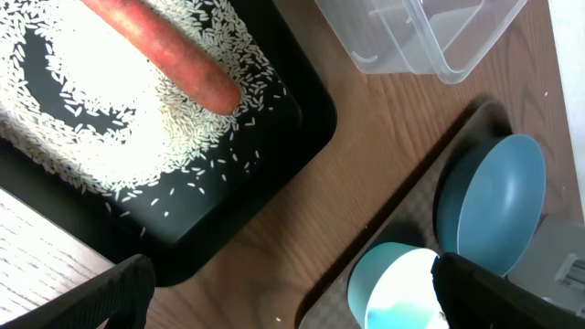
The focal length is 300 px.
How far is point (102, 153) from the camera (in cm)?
19.8
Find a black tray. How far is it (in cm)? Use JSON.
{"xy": [184, 238], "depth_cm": 23.4}
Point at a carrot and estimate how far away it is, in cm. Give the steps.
Location: (192, 69)
Endpoints: (152, 61), (179, 31)
Size in the image = sqrt((179 - 152)^2 + (61 - 31)^2) = 40 px
Real size ≈ 2.6 cm
Depth = focal length * real size / size in the image = 300 * 2.6 / 40 = 19.5 cm
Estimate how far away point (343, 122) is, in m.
0.293
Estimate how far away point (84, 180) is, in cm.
19.6
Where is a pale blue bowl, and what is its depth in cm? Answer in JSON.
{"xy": [492, 193], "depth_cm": 43.1}
